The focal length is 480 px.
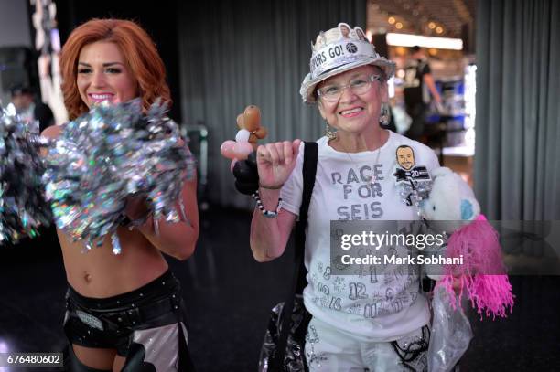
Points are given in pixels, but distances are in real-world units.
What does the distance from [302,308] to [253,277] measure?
269 cm

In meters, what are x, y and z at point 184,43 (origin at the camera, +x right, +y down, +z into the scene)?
(-1.40, -2.09, 7.06)

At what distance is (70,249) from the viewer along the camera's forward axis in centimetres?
129

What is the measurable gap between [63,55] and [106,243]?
51 centimetres

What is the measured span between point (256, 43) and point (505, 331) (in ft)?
14.7

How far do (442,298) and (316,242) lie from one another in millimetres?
335

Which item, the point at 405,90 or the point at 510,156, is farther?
the point at 405,90

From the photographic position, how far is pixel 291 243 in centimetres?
491

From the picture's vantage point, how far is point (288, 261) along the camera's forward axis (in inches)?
170

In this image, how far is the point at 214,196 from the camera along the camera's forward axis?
7.11 meters

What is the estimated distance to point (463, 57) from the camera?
6.21 meters

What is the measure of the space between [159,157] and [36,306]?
10.4 ft

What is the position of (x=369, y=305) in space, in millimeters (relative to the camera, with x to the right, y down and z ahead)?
(213, 286, 1147)

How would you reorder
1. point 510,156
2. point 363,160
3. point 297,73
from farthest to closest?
point 297,73 → point 510,156 → point 363,160

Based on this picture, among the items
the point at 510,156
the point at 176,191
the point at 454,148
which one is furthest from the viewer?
the point at 454,148

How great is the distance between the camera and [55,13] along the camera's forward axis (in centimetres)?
603

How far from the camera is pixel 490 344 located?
8.66 ft

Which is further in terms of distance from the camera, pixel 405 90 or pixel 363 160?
pixel 405 90

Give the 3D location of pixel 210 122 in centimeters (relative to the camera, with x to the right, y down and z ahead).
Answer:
(-101, -91, 694)

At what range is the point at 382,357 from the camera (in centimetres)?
115

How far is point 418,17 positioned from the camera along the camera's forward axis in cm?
555

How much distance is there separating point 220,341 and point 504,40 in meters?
3.15

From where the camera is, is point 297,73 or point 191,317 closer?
point 191,317
